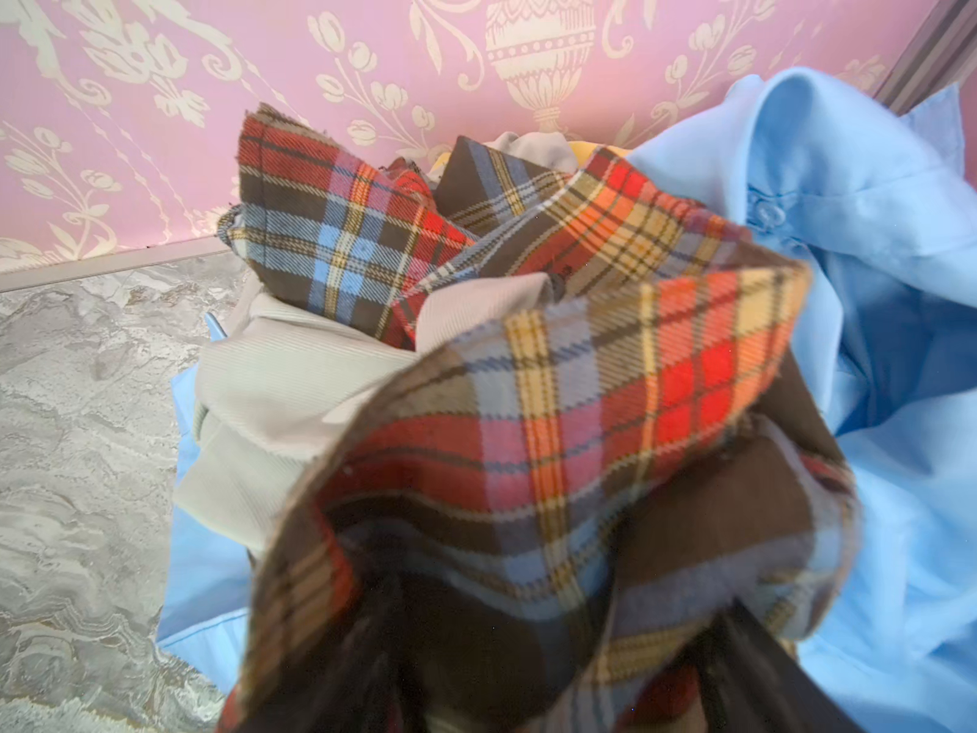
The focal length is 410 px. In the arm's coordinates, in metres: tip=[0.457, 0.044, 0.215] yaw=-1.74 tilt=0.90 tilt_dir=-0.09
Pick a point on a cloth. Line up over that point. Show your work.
Cloth: pixel (957, 347)
Going straight down, the gripper lands at: (566, 569)
Error right in the image ≈ 0.182 m
Error up in the image ≈ 0.086 m
Image right, in the arm's axes = (cos(yaw), sin(yaw)) = (cos(-1.74), sin(-1.74)) = (-0.168, -0.986)
Image up, in the arm's axes = (-sin(yaw), cos(yaw)) = (0.986, -0.168)
Move = error right × image right + error up × image up = 0.182 × (-0.168, -0.986) + 0.086 × (0.986, -0.168) = (0.054, -0.194) m
Goal = tip + move = (0.457, 0.044) + (0.054, -0.194) = (0.511, -0.150) m
Distance to move = √(0.054² + (-0.194)²) = 0.201 m
Lined up already (within 0.02 m)? 0.201 ≥ 0.02, so no
